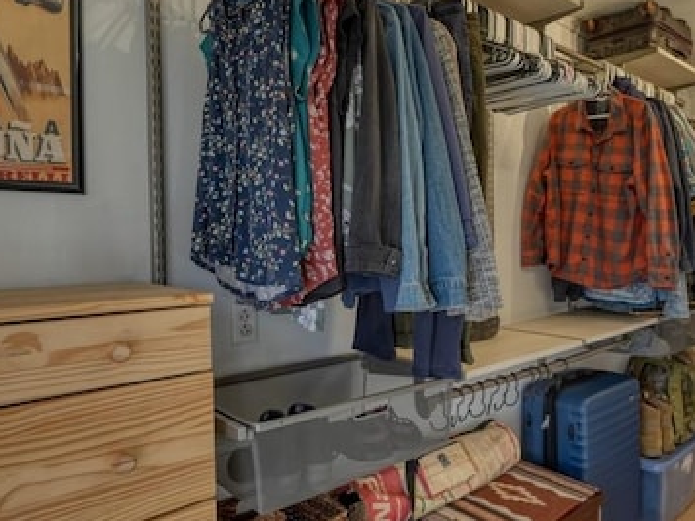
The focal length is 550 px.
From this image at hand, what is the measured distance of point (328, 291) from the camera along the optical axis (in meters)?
0.98

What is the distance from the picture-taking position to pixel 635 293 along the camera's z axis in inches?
76.2

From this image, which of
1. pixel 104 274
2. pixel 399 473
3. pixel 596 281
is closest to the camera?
pixel 104 274

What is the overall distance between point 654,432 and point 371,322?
1716 mm

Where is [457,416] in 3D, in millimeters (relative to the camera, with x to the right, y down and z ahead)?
(400, 556, 1918)

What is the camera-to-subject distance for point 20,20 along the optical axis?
3.72ft

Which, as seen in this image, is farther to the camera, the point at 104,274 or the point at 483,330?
the point at 483,330

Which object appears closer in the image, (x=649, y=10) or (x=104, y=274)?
(x=104, y=274)

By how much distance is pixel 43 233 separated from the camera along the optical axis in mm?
1175

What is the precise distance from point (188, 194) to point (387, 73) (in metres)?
0.59

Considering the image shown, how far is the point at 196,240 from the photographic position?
120 cm

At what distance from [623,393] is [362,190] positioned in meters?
1.71

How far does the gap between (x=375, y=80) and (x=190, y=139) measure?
1.80 ft

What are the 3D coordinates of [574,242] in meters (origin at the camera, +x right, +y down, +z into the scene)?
(0.85, -0.07, 1.93)

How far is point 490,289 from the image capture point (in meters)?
1.03

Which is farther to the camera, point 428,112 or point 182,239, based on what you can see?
point 182,239

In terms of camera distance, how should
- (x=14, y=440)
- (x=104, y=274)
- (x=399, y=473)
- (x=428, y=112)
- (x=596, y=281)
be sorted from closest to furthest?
(x=14, y=440)
(x=428, y=112)
(x=104, y=274)
(x=399, y=473)
(x=596, y=281)

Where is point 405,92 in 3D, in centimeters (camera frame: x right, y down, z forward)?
(11, -30, 97)

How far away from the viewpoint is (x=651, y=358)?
2.39 meters

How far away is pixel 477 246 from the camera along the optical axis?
1.02 meters

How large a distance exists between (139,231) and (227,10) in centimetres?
49

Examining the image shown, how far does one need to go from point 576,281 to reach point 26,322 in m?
1.70

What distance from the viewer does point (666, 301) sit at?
1819 mm
